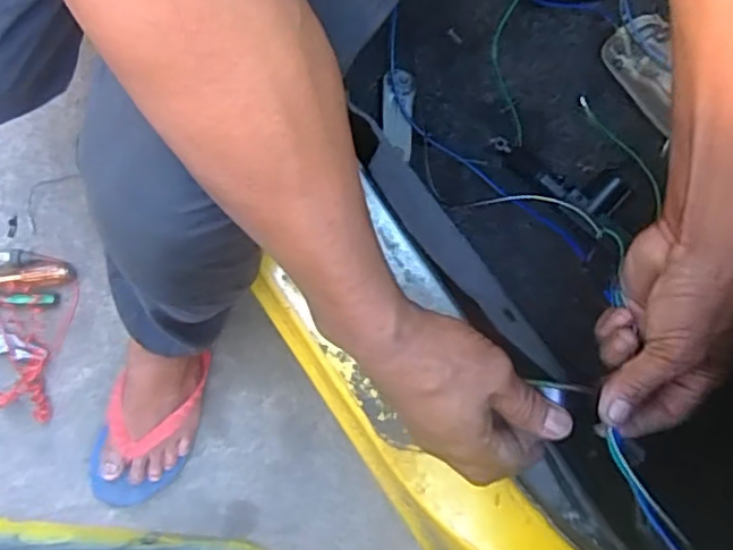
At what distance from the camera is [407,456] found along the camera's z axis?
0.53m

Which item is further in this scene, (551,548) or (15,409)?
(15,409)

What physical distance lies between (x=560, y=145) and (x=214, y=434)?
510 millimetres

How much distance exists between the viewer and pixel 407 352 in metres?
0.37

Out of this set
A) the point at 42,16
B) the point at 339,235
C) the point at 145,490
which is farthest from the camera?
the point at 145,490

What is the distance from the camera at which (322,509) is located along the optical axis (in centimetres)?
79.4

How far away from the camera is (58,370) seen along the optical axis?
78.3cm

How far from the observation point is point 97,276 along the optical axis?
80.9 cm

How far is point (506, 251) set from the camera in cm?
63.1

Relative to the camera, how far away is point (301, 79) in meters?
0.27

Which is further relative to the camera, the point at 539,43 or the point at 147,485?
the point at 147,485

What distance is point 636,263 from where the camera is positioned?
42.7cm

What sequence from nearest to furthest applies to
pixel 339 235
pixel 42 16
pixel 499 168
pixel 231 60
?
pixel 231 60
pixel 339 235
pixel 42 16
pixel 499 168

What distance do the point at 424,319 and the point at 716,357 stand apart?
16.8cm

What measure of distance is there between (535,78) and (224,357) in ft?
1.55

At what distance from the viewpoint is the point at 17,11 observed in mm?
432

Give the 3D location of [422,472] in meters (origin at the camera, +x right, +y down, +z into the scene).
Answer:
(0.040, 0.147, 0.526)

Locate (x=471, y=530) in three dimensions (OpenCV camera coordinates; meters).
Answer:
(0.073, 0.180, 0.503)

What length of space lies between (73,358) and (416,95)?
51.5cm

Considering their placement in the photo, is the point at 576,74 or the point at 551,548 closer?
the point at 551,548

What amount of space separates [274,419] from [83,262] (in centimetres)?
30.8

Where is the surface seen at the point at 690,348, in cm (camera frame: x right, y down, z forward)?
(18.0, 3.9, 39.4)

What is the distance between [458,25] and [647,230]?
32.5 cm
